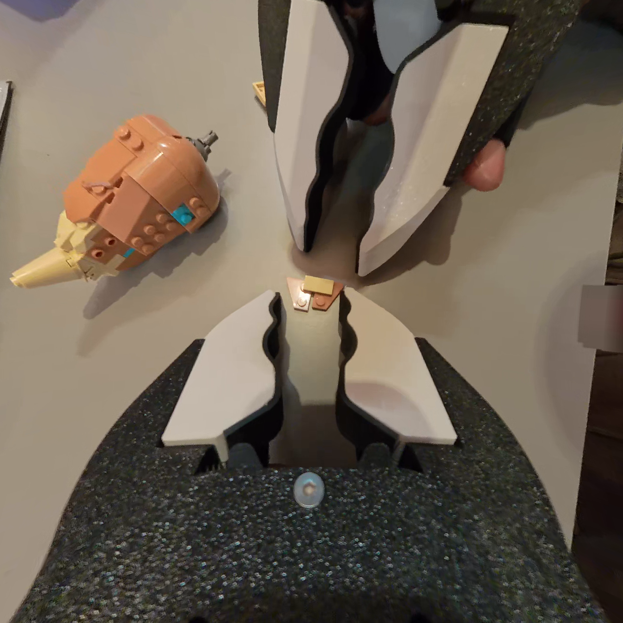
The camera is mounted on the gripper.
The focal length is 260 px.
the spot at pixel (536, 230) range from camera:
6.0 inches
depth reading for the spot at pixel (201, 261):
6.0 inches
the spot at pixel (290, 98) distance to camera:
4.1 inches
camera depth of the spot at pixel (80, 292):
5.9 inches
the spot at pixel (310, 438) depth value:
5.3 inches
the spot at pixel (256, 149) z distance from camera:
6.4 inches
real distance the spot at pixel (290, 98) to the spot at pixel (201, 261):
3.6 inches
